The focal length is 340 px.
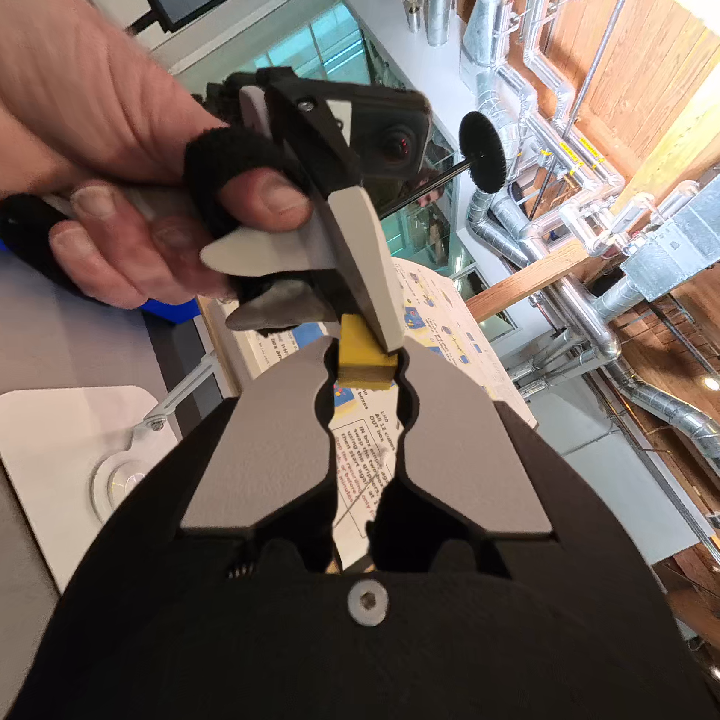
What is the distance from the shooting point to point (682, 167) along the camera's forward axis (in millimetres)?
1871

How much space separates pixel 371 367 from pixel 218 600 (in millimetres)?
78

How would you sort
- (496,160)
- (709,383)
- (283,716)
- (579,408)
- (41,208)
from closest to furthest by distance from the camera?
(283,716), (41,208), (496,160), (709,383), (579,408)

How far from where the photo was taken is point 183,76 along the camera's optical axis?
4.153 m

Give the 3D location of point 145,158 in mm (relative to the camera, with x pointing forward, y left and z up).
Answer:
(126, 77, 72)

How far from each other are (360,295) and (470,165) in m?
2.076

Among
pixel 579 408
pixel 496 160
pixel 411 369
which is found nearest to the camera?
pixel 411 369

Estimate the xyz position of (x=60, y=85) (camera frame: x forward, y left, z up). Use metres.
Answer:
(0.111, 0.094, 0.087)

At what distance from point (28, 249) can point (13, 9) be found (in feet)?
0.234

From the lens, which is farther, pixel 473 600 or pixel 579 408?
pixel 579 408

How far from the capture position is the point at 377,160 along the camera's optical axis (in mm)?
205

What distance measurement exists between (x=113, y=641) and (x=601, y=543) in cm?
7.8

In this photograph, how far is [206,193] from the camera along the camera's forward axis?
11.8cm

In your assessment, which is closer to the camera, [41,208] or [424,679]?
[424,679]

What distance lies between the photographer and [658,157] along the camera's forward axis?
1.980 meters

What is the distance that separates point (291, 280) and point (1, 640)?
264 millimetres

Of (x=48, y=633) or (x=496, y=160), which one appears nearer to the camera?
(x=48, y=633)

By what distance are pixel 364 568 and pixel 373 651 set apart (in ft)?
0.739

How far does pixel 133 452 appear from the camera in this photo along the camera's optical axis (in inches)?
13.37

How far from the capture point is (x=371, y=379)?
126 millimetres

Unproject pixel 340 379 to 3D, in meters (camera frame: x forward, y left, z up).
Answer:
(0.126, 0.007, -0.007)

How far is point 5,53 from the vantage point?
106 mm

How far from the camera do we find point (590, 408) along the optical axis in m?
4.120
